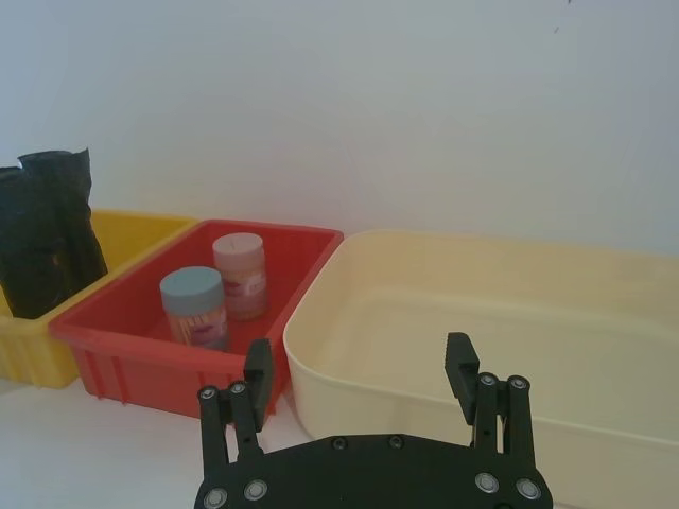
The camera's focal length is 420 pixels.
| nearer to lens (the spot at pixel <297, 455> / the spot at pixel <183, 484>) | The spot at pixel <297, 455> |
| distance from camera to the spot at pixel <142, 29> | 18 inches |
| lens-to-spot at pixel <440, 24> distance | 15 inches |
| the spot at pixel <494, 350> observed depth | 15 inches |
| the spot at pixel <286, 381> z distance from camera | 14 inches |
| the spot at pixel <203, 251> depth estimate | 18 inches |
